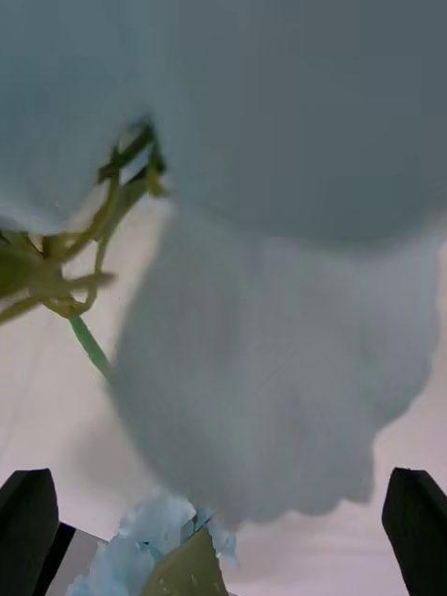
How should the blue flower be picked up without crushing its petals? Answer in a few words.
Gently, by the stem
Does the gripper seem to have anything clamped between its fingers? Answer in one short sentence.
No, its black fingers are apart and don't appear to be clamping anything.
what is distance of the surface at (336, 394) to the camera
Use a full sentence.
The surface at (336, 394) has a depth from the camera of 174 millimetres.
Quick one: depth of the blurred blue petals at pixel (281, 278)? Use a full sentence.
The blurred blue petals at pixel (281, 278) is at a depth of 143 millimetres.
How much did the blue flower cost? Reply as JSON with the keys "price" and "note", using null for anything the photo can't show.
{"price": null, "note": "The price can't be told from the photo."}
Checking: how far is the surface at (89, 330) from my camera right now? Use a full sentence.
The surface at (89, 330) appears at a camera distance of 178 millimetres.
